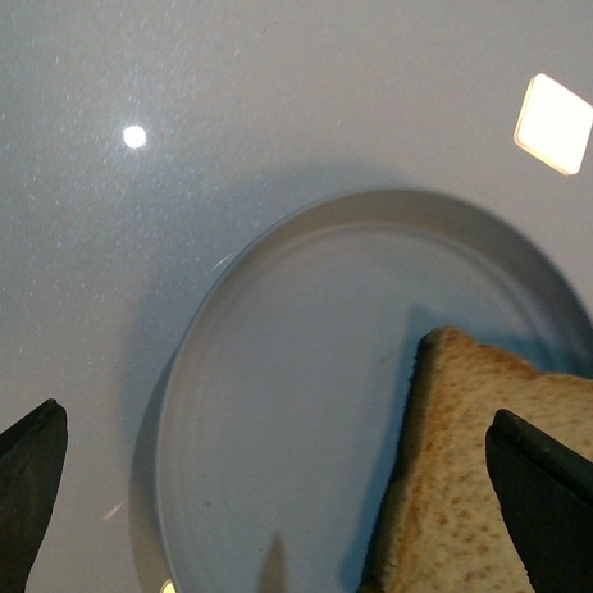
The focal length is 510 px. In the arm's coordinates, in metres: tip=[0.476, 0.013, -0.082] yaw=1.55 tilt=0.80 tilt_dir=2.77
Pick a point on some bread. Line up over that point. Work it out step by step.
Bread: pixel (442, 556)
Spot straight below the gripper: (173, 421)
Error right in the picture: about 0.094 m
Error up in the picture: about -0.045 m
Picture right, in the arm's axes = (cos(yaw), sin(yaw)) = (cos(1.55), sin(1.55)) = (0.021, 1.000)
Picture up, in the arm's axes = (-sin(yaw), cos(yaw)) = (-1.000, 0.021)
Move = error right * picture right + error up * picture up = 0.094 * (0.021, 1.000) + (-0.045) * (-1.000, 0.021) = (0.047, 0.093) m
Target = tip + move = (0.476, 0.013) + (0.047, 0.093) = (0.523, 0.106) m
Length of the move = sqrt(0.047^2 + 0.093^2) = 0.104 m
Lined up before moving (within 0.02 m)? 0.104 >= 0.02, so no
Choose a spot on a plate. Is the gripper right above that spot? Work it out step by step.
Plate: pixel (283, 404)
Spot straight below the gripper: (173, 421)
Error right in the picture: about 0.043 m
Error up in the picture: about 0.007 m
Picture right, in the arm's axes = (cos(yaw), sin(yaw)) = (cos(1.55), sin(1.55)) = (0.021, 1.000)
Picture up, in the arm's axes = (-sin(yaw), cos(yaw)) = (-1.000, 0.021)
Move = error right * picture right + error up * picture up = 0.043 * (0.021, 1.000) + 0.007 * (-1.000, 0.021) = (-0.006, 0.043) m
Target = tip + move = (0.476, 0.013) + (-0.006, 0.043) = (0.470, 0.056) m
Length of the move = sqrt((-0.006)^2 + 0.043^2) = 0.043 m
Lined up (within 0.02 m)? 0.043 >= 0.02, so no
